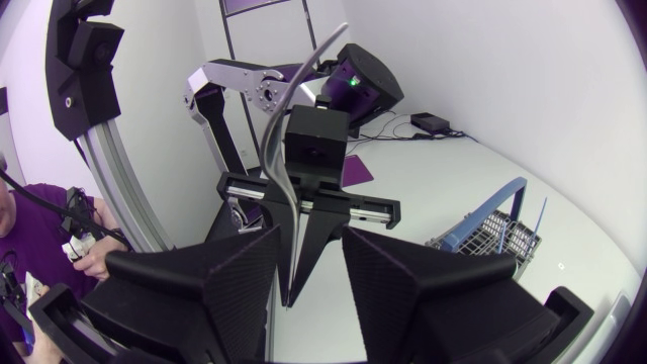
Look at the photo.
Query: What's the camera's distance to pixel (356,188)?
Result: I'd estimate 0.746 metres.
Query: What's the camera's distance to pixel (299,17)?
Result: I'd estimate 2.381 metres.
Query: What's the camera's distance to pixel (425,123)?
Result: I'd estimate 1.073 metres.
Query: What's the camera's distance to pixel (387,92)?
Result: I'd estimate 0.174 metres.
Query: What's the camera's distance to pixel (460,23)?
Result: I'd estimate 0.704 metres.
Query: What's the camera's distance to pixel (155,104)?
Result: I'd estimate 1.420 metres.
Query: Range to pixel (182,280)?
Result: It's roughly 0.034 metres from the lens.
